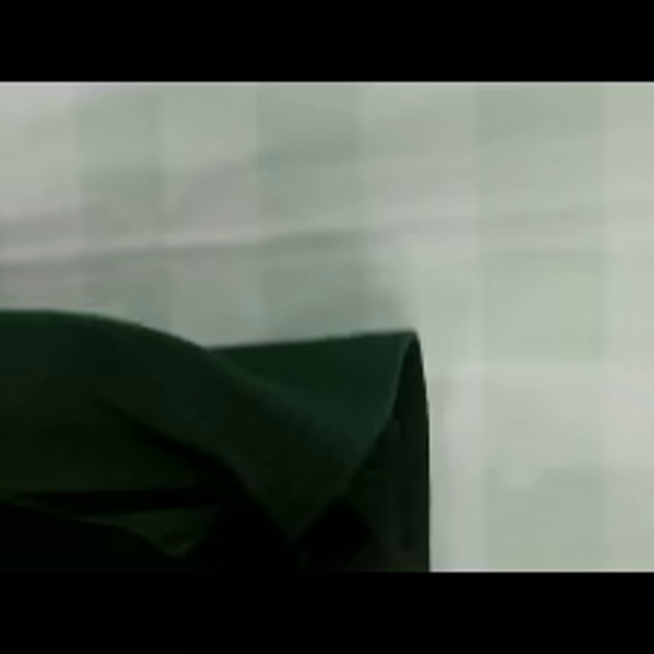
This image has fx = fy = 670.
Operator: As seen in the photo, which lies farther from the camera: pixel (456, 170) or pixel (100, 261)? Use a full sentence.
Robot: Measured from the camera, the farther of pixel (456, 170) and pixel (100, 261) is pixel (100, 261).
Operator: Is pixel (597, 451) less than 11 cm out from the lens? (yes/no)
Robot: No.
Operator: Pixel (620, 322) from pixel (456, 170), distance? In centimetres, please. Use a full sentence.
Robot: The straight-line distance between pixel (620, 322) and pixel (456, 170) is 8.0 cm.
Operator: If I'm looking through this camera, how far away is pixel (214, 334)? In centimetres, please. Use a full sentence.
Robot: The z-distance from the camera to pixel (214, 334) is 28.4 cm.
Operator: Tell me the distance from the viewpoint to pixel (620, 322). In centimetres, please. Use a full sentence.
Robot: The scene depth at pixel (620, 322) is 23.6 cm.
